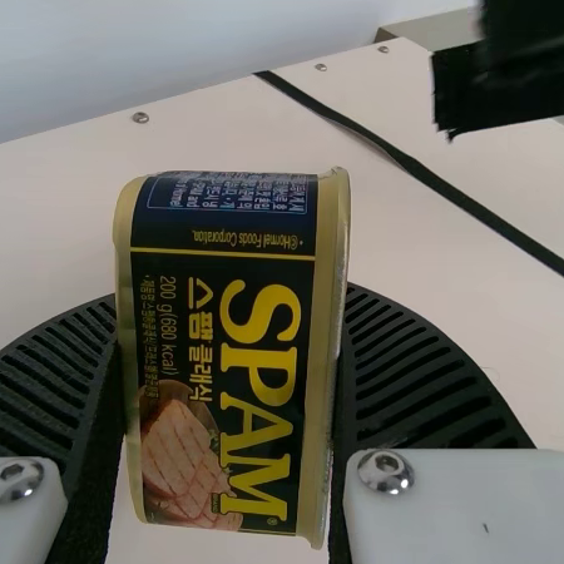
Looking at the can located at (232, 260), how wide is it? around 4.5 cm
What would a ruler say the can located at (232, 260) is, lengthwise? around 8.2 cm
